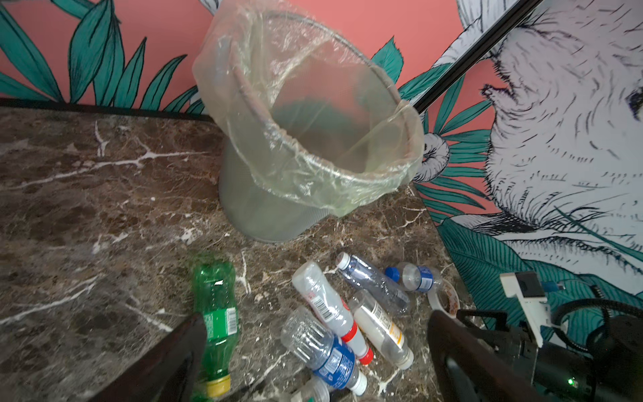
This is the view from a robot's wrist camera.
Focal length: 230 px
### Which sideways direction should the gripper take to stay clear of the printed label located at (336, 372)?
left

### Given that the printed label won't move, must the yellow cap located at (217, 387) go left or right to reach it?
right

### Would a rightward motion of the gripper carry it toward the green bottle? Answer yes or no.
no

